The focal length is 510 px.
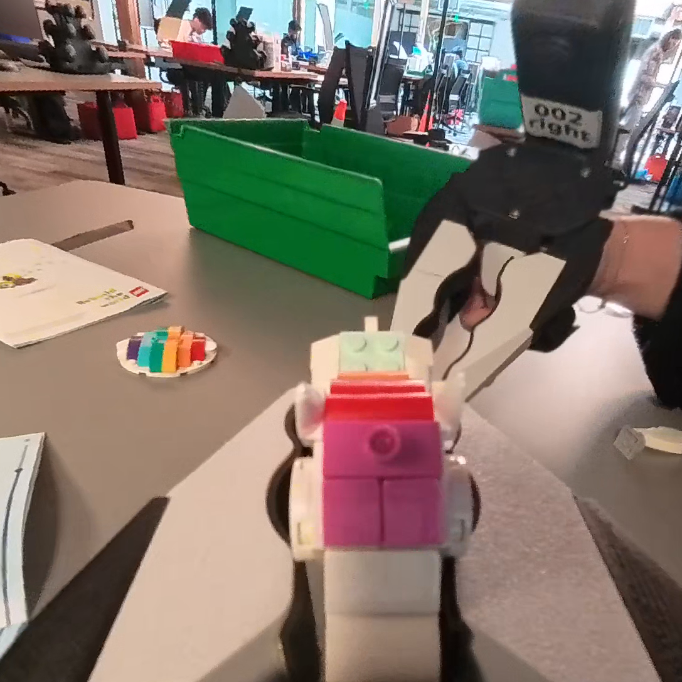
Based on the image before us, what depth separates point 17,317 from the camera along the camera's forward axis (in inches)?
15.44

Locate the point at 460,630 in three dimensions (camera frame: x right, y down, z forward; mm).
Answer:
(17, 41, 63)

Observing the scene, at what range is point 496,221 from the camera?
269mm

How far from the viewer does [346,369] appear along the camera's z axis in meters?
0.123

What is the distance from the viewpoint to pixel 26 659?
0.203 feet

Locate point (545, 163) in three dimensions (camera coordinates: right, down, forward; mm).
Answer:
(107, -87, 277)

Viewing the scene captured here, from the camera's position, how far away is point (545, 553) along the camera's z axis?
2.92 inches

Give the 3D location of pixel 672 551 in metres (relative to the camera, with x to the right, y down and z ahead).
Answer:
(0.169, 0.106, 0.227)

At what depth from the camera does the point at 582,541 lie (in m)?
0.076

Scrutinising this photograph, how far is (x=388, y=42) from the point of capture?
5330 millimetres

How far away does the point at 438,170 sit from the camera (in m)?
0.618

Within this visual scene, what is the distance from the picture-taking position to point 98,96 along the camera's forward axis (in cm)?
343.3
